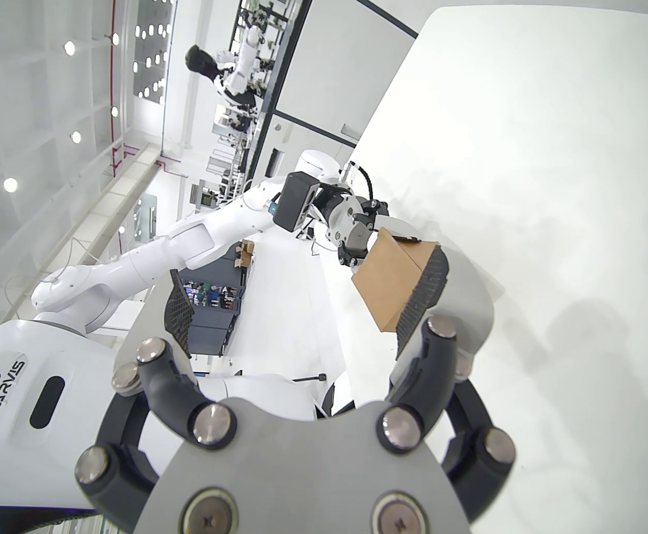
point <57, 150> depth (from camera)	3.783 m
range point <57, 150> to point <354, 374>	6.165 m
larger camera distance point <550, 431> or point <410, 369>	Point <550, 431>
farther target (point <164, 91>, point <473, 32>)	Point <164, 91>
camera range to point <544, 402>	0.220 m
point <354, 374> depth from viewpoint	0.477 m
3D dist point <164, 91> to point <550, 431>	7.555 m
